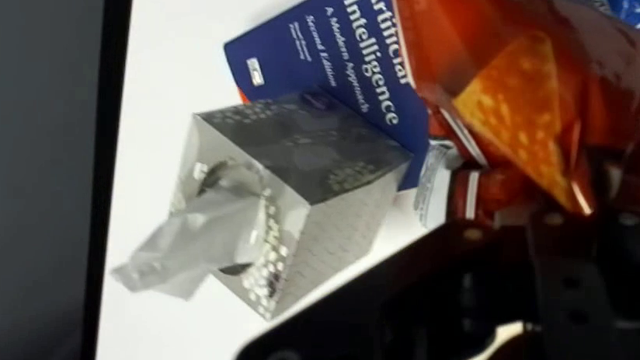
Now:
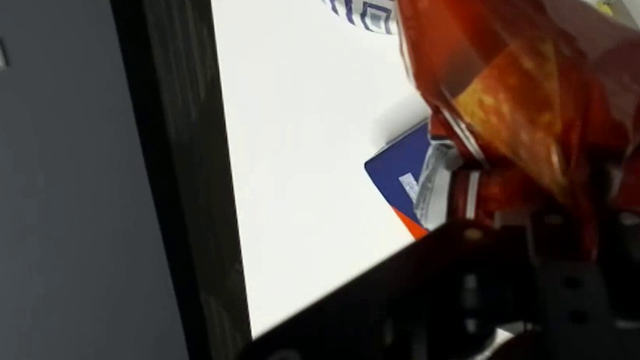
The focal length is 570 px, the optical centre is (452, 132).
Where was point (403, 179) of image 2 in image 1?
[250, 62]
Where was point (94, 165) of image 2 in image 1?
[48, 51]
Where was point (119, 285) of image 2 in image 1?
[37, 173]
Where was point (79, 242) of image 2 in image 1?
[10, 119]
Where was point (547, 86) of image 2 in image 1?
moved
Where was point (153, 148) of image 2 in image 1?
[111, 56]
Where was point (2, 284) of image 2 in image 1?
out of view
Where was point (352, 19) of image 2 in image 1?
out of view
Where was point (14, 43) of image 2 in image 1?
out of view
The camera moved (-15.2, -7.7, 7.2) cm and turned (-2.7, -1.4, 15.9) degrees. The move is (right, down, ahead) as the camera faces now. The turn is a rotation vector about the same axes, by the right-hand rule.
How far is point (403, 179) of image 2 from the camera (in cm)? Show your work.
Same point in image 1: (250, 62)
Lens distortion: small
Without the rotation = (250, 62) rotated by (2.7, 1.4, -15.9) degrees = (249, 92)
Shift in x = 249 − 403 = -154 px
Pixels from centre = 249 − 452 = -203 px
Depth = (focal length × move right − pixels from centre × move ahead) / shift = (570 × (-15.2) − (-203) × 7.2) / (-154) = (-8664 − (-1461.6)) / (-154) = -7202.4 / (-154) = 46.8 cm
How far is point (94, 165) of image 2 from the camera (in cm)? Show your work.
Same point in image 1: (48, 51)
Lens distortion: small
Without the rotation = (48, 51) rotated by (2.7, 1.4, -15.9) degrees = (57, 136)
Shift in x = 57 − 94 = -37 px
Pixels from centre = 57 − 452 = -395 px
Depth = (focal length × move right − pixels from centre × move ahead) / shift = (570 × (-15.2) − (-395) × 7.2) / (-37) = (-8664 − (-2844)) / (-37) = -5820 / (-37) = 157.3 cm
